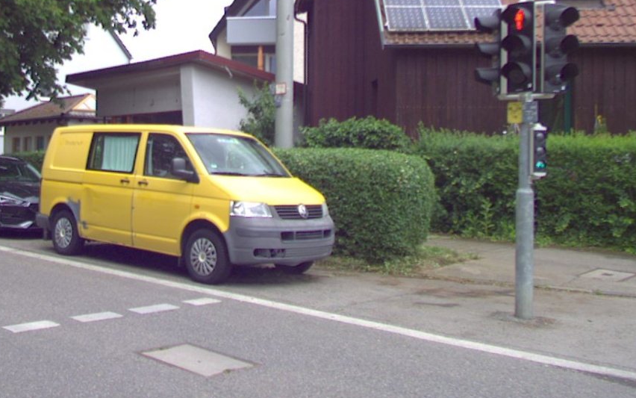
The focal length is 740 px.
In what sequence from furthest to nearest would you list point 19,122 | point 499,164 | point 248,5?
1. point 248,5
2. point 19,122
3. point 499,164

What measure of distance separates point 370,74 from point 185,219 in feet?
38.4

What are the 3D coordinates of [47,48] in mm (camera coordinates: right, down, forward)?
(-7285, -3968, 19109)

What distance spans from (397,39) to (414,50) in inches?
19.9

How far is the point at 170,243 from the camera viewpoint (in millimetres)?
9297

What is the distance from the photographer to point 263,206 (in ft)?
29.6

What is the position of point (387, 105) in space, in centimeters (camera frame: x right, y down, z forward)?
(150, -204, 1743)

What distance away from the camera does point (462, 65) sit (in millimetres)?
16358

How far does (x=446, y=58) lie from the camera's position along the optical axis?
641 inches

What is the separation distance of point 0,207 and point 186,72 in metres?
9.13

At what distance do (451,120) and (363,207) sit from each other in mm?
6044

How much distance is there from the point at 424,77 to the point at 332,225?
7.65 m

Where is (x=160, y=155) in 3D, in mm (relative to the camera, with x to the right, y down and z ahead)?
(-2148, -568, 10037)

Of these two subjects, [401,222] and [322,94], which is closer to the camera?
[401,222]

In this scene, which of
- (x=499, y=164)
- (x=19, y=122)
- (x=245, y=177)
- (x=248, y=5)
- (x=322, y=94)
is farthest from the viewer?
(x=248, y=5)

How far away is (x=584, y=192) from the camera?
13.8 metres

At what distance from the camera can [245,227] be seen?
8601 mm

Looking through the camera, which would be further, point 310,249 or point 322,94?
point 322,94

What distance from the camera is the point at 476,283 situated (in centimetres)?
1025

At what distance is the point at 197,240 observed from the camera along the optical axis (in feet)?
29.5

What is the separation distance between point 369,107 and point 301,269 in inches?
411

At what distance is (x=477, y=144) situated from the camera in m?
14.8
